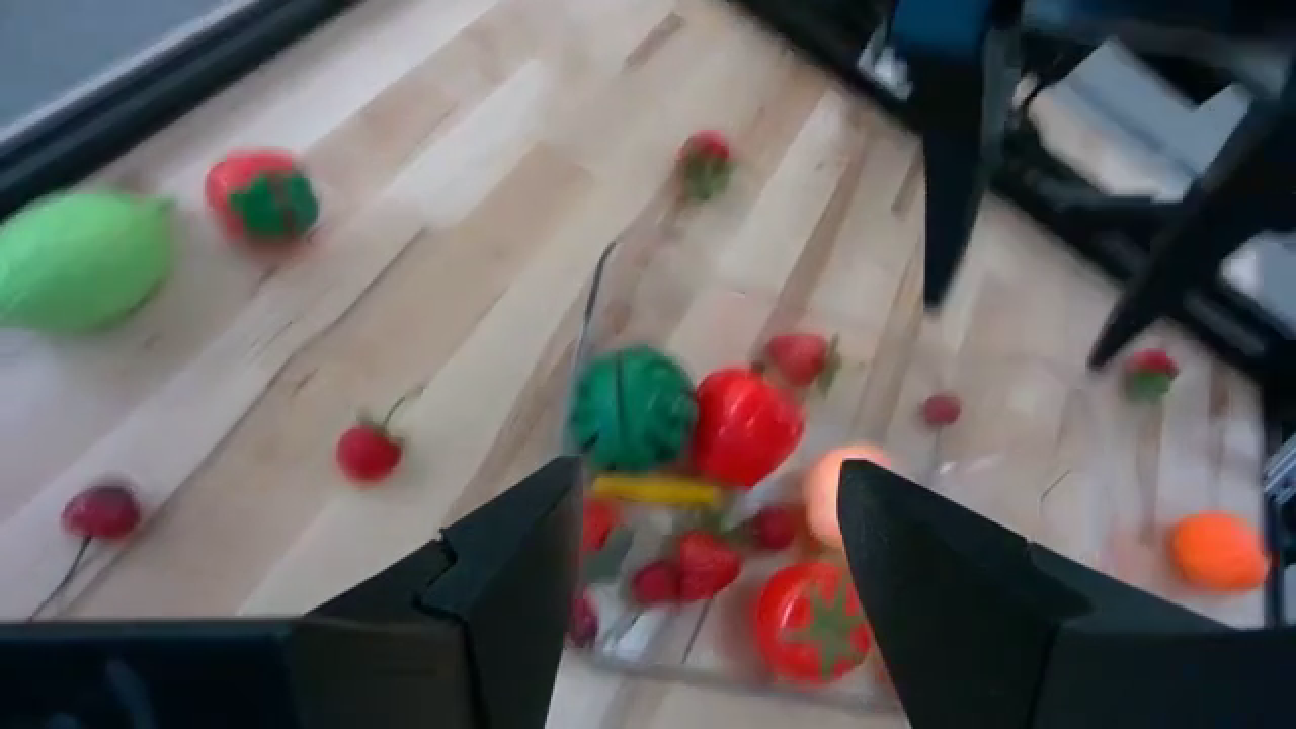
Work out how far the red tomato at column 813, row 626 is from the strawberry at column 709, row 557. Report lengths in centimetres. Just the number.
5.3

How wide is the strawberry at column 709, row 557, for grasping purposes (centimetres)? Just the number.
2.8

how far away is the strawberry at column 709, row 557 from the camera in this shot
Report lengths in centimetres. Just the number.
30.2

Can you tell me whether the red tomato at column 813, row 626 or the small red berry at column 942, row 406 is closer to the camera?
red tomato

